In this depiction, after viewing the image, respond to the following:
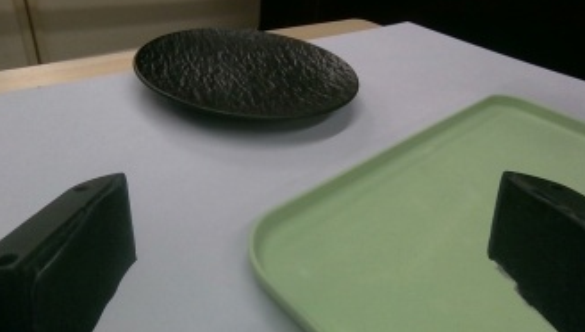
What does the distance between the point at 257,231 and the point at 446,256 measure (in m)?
0.11

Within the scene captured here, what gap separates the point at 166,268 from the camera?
19.0 cm

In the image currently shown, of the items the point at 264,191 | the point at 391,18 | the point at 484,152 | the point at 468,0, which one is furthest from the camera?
the point at 391,18

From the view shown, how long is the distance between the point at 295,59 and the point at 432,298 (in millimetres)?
290

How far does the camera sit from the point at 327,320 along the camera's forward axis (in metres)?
0.18

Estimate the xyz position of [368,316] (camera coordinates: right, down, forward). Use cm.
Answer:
(3.6, 7.1, 18.5)

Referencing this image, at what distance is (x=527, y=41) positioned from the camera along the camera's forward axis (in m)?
1.07

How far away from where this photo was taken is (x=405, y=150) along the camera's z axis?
31.0 cm

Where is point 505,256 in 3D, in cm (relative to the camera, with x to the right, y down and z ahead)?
(4.7, 2.0, 8.8)

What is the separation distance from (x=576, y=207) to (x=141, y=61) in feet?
1.09

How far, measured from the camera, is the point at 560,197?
0.262 feet

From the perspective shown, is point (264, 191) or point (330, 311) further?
point (264, 191)

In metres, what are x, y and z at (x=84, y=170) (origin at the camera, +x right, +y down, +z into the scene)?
(-0.132, 0.003, 0.239)

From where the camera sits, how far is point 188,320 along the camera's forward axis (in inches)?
6.68

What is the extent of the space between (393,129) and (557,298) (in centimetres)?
28.5

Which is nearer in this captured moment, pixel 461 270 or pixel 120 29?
pixel 461 270

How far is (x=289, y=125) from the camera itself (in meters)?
0.33

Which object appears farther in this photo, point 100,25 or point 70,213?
point 100,25

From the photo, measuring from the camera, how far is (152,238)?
204mm

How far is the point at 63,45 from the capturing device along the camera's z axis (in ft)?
4.35

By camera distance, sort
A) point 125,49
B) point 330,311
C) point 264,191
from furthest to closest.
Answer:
point 125,49, point 264,191, point 330,311

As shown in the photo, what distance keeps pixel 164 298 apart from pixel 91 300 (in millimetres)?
115

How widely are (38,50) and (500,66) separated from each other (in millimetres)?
1388
